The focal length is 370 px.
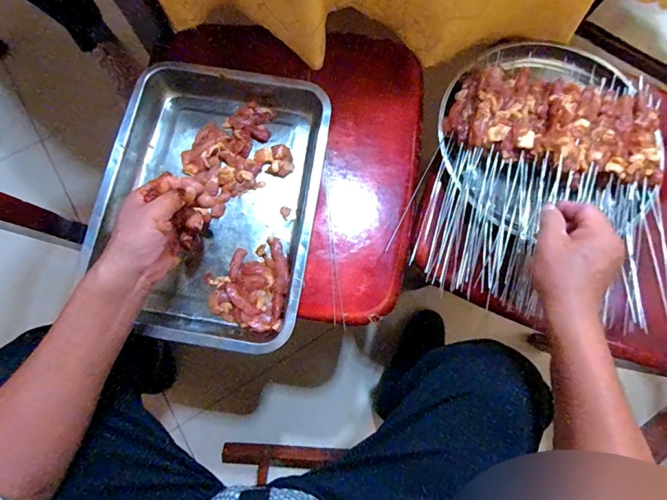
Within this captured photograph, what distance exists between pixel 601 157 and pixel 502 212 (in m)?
0.140

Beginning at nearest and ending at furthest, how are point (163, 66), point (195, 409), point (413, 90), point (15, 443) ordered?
point (15, 443)
point (163, 66)
point (413, 90)
point (195, 409)

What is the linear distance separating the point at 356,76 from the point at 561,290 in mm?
400

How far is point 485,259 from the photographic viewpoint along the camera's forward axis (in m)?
0.471

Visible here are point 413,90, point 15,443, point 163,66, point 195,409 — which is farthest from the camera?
point 195,409

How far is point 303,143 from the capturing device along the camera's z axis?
20.18 inches

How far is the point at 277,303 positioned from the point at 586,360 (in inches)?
12.24

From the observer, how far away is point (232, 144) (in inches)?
19.49

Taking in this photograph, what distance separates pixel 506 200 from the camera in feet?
1.607

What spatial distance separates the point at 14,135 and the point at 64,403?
2.860 feet

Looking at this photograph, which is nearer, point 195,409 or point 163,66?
point 163,66

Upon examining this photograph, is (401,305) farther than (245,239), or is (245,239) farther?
(401,305)

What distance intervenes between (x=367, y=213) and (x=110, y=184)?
1.079 ft

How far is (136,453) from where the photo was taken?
0.432 meters

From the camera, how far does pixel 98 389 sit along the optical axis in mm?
356

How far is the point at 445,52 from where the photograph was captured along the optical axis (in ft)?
1.743

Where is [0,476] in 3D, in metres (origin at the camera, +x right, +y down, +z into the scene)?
(-0.275, 0.186, 0.303)

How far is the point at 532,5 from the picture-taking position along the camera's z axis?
0.473 metres

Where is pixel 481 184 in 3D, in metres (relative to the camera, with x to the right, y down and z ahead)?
(0.191, -0.086, 0.492)

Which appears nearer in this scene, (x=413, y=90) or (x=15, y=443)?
(x=15, y=443)

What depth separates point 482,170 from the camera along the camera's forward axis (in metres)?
0.495

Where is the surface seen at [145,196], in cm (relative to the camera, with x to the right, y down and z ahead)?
(-19.4, -5.6, 37.4)

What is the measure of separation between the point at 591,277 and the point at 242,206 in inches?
15.19
